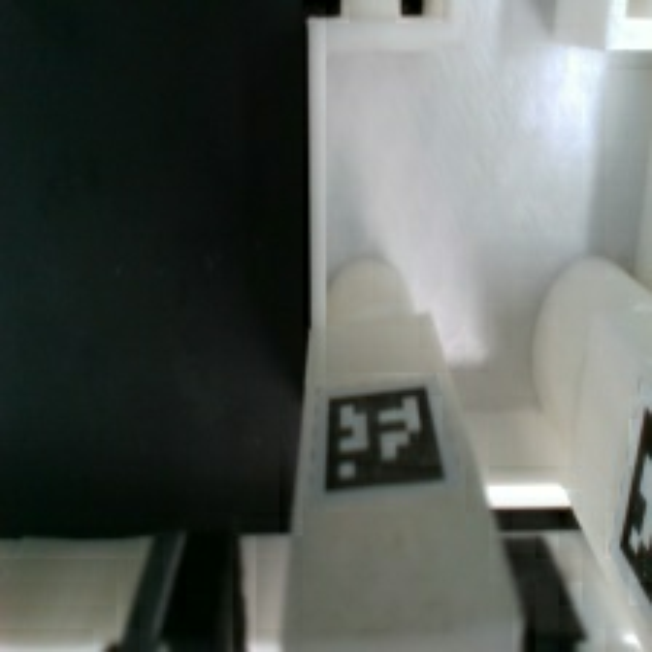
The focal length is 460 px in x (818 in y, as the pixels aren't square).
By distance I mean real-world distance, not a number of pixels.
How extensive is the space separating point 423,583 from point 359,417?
0.080ft

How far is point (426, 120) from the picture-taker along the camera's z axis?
13.3 centimetres

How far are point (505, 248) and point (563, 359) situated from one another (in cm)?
2.5

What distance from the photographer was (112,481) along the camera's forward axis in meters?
0.15

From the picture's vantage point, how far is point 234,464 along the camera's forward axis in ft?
0.50

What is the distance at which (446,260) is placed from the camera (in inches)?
5.56

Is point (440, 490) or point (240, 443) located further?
point (240, 443)

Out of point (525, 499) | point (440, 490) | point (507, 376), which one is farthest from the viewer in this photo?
point (507, 376)

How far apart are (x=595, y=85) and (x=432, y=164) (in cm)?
4.7

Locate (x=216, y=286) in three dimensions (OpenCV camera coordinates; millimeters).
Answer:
(-35, -6, 142)

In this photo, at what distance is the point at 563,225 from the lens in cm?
14.0

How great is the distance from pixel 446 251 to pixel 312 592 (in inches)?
3.70

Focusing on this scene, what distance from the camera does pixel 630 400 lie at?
103 mm

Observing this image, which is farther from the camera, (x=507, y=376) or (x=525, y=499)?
(x=507, y=376)

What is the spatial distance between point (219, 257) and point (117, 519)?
2.53 inches

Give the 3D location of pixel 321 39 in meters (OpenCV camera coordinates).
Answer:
(-0.002, -0.036, 0.104)

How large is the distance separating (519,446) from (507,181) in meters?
0.04

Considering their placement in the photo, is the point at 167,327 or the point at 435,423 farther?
the point at 167,327

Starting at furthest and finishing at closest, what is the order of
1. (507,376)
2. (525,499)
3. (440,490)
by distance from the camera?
(507,376) > (525,499) > (440,490)

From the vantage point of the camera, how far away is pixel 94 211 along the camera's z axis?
0.14 m

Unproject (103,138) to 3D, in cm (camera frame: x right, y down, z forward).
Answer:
(-6.5, -3.0, 13.3)

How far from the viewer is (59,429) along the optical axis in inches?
5.90

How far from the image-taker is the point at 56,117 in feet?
0.43
